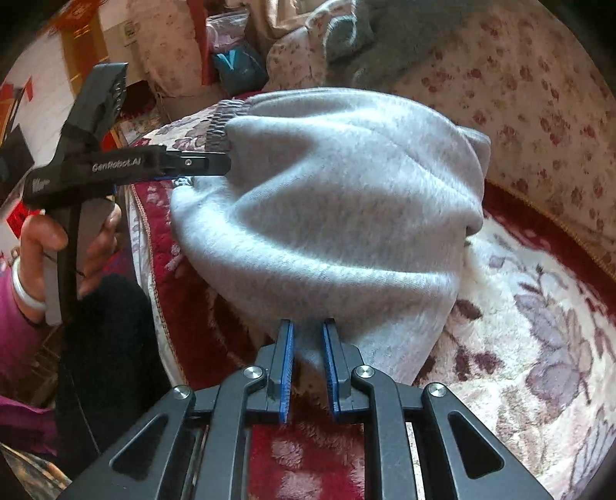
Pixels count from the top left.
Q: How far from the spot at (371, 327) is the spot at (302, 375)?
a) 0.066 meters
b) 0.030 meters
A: a
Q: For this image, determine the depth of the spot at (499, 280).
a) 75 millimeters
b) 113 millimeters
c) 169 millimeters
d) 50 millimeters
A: c
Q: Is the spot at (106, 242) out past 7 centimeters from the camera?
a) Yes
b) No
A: a
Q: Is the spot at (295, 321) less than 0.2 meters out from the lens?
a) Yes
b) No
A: a
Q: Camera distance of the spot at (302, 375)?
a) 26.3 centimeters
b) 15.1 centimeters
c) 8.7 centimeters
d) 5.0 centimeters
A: b
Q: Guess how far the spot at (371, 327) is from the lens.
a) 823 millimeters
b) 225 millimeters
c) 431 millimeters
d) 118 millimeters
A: d
